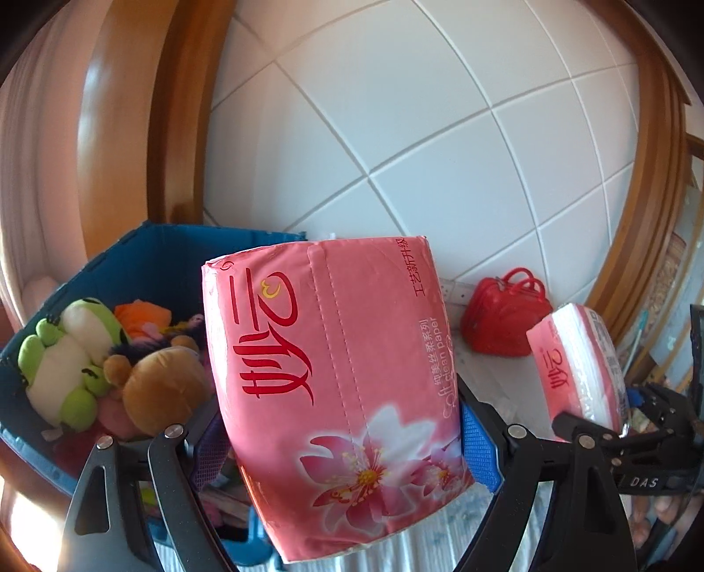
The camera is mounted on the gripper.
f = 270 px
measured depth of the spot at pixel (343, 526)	72 mm
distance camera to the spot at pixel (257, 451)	73 mm
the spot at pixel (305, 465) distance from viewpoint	75 mm
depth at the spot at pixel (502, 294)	708 mm
